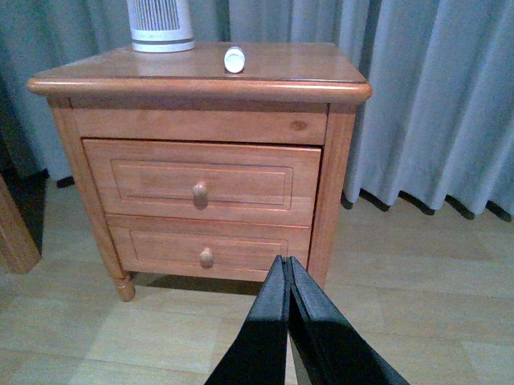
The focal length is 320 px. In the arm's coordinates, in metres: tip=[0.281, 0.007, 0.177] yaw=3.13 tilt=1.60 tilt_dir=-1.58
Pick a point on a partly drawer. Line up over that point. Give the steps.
Partly drawer: at (169, 119)
Where the gripper would land: below the image
Gap right in the image ≈ -0.144 m
Gap up in the image ≈ 0.397 m
Image right, in the arm's axes = (cos(yaw), sin(yaw)) = (cos(3.13), sin(3.13)) = (-1.000, 0.012)
Image up, in the arm's axes = (-sin(yaw), cos(yaw)) = (-0.012, -1.000)
Move = gap right * image right + gap up * image up = -0.144 * (-1.000, 0.012) + 0.397 * (-0.012, -1.000) = (0.139, -0.399) m
Goal = tip + move = (0.281, 0.007) + (0.139, -0.399) = (0.420, -0.392) m
Distance to move = sqrt(0.139^2 + (-0.399)^2) = 0.423 m
Lined up before the move (within 0.02 m)? 0.423 >= 0.02, so no
